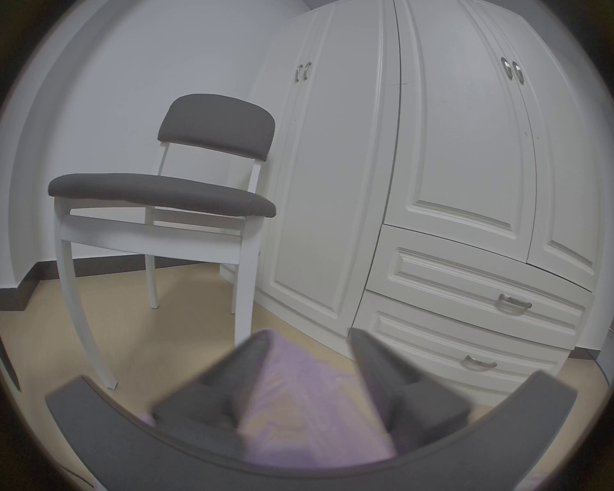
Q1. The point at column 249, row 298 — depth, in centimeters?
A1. 22.8 cm from the camera.

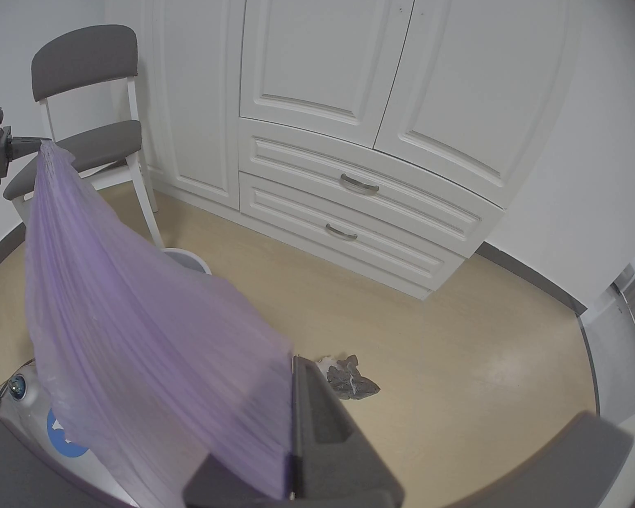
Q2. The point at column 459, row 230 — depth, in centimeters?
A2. 55.4 cm from the camera.

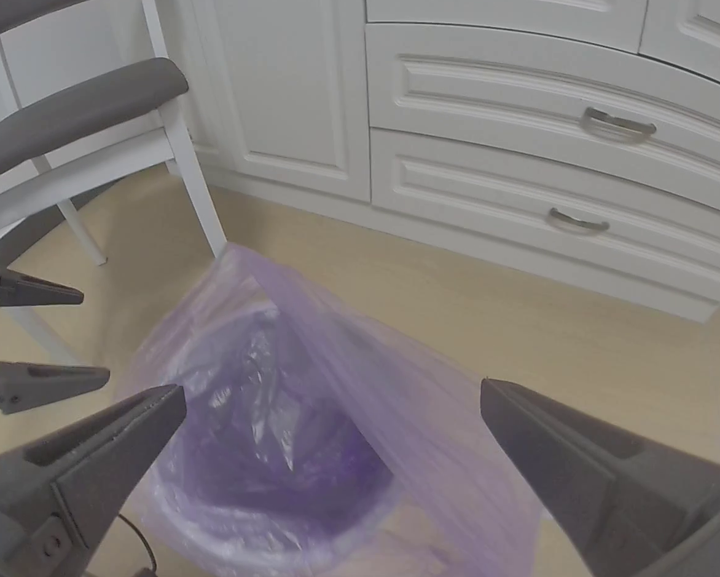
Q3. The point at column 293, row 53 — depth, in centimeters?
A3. 46.9 cm from the camera.

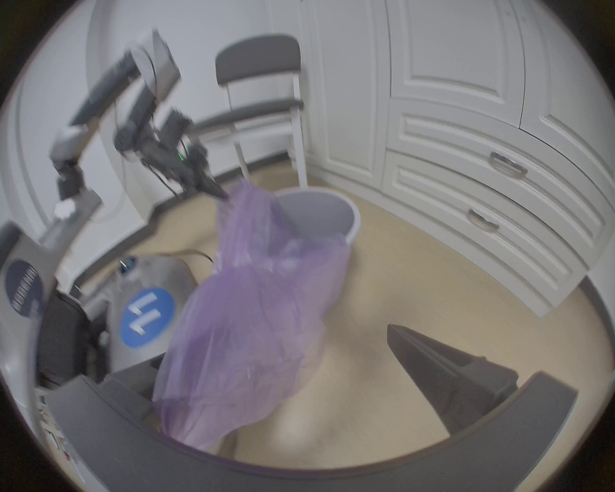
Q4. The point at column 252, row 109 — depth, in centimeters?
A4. 35.7 cm from the camera.

